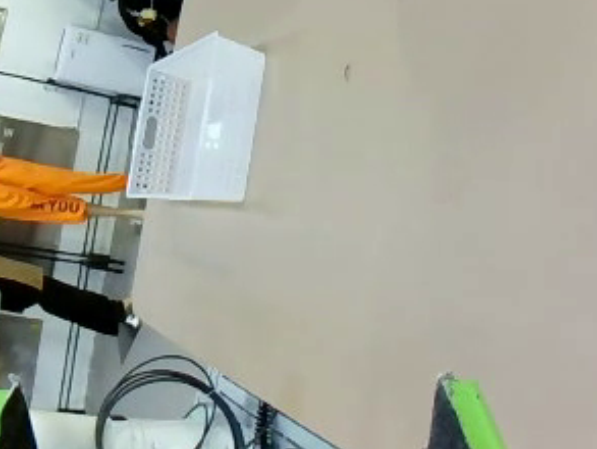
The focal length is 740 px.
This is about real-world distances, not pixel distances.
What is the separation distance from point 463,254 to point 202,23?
738 mm

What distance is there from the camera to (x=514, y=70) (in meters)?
0.54

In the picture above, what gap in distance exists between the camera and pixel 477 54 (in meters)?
0.57

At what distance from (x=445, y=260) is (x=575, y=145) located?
148 millimetres

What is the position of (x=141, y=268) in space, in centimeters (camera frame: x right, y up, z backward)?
(-26.4, -7.6, -123.3)

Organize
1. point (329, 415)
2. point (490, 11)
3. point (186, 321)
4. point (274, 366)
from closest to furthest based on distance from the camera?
point (490, 11) < point (329, 415) < point (274, 366) < point (186, 321)

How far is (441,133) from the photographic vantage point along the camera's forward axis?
0.61 metres

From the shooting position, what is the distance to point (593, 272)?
45.0 centimetres

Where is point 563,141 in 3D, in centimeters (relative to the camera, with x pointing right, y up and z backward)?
(18.3, 5.5, -48.6)

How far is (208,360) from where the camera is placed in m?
0.94

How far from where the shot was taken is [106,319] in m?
3.82

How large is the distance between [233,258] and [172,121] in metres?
0.29

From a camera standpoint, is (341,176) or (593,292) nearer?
(593,292)

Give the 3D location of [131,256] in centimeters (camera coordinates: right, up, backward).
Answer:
(-97.6, -19.0, -426.6)

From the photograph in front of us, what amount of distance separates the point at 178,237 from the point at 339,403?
50.2 centimetres

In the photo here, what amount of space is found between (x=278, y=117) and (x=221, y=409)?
491mm

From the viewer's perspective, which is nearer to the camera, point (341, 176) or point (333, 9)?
point (341, 176)

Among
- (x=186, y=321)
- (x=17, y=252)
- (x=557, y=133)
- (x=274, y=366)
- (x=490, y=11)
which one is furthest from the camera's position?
(x=17, y=252)

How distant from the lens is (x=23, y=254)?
404.9 centimetres

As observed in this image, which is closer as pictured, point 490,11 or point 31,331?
point 490,11

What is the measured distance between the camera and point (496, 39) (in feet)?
1.83

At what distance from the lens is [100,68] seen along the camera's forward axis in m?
4.16
